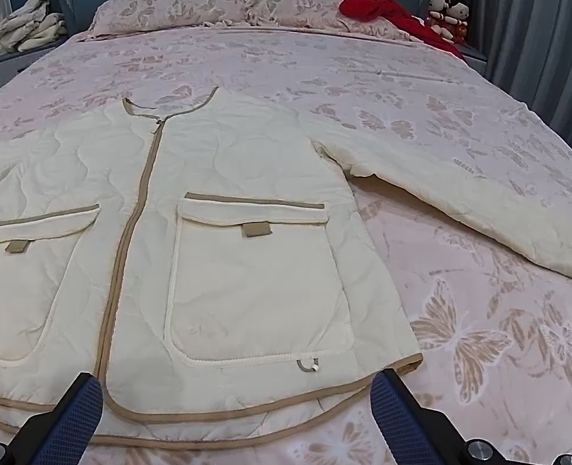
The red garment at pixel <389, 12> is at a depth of 1.382 m.
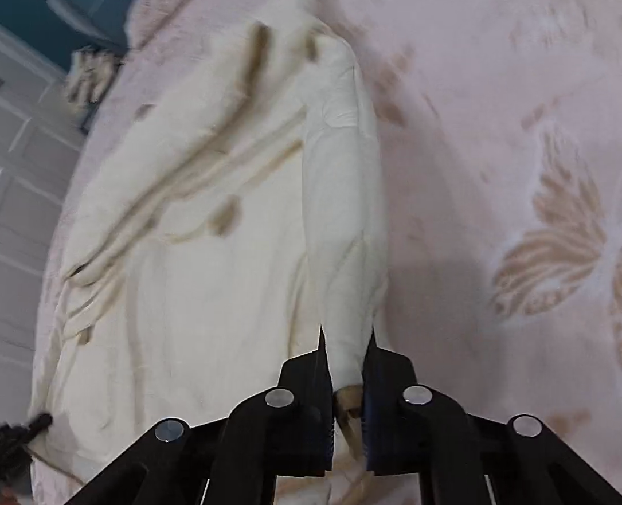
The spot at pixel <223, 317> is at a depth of 0.236 m.
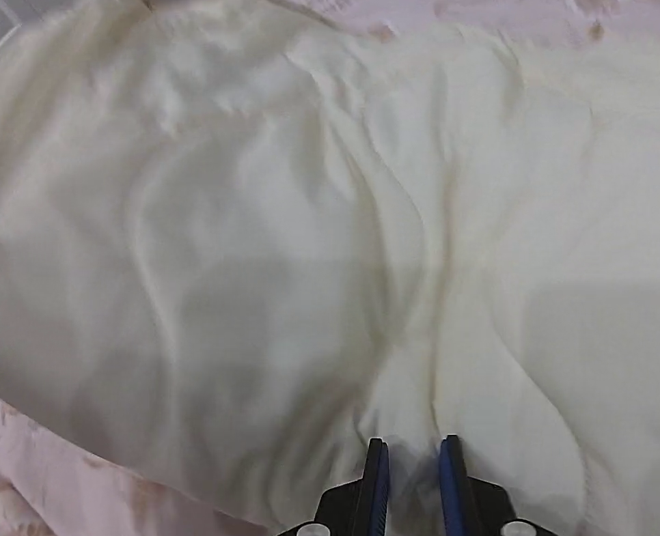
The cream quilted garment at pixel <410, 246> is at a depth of 0.168 m.
